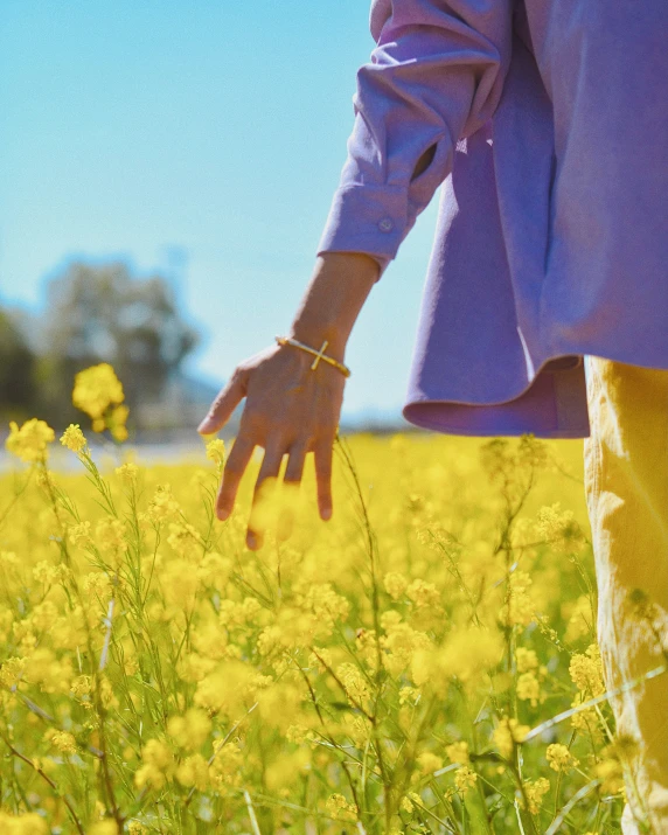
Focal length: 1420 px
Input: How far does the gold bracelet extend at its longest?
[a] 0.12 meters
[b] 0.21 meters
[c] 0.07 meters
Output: [c]
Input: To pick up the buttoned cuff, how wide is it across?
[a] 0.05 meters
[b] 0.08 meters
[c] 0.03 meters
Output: [b]
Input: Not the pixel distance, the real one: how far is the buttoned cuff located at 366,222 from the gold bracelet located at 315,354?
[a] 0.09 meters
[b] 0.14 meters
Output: [b]
